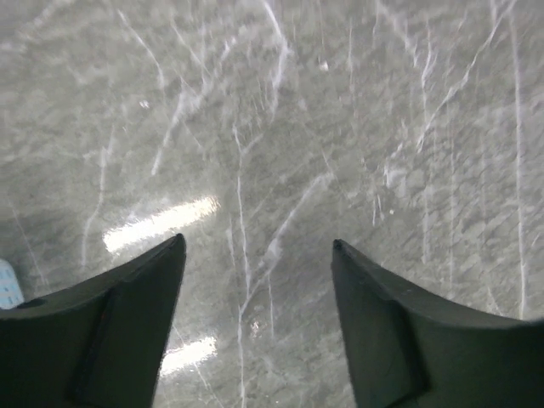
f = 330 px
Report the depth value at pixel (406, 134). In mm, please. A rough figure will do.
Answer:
It's roughly 332 mm from the lens.
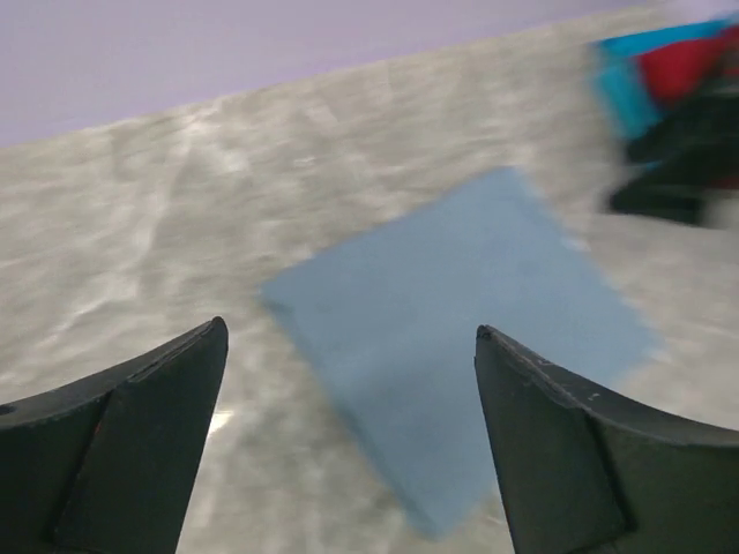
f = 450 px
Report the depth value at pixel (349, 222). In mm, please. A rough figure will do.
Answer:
It's roughly 417 mm from the lens.
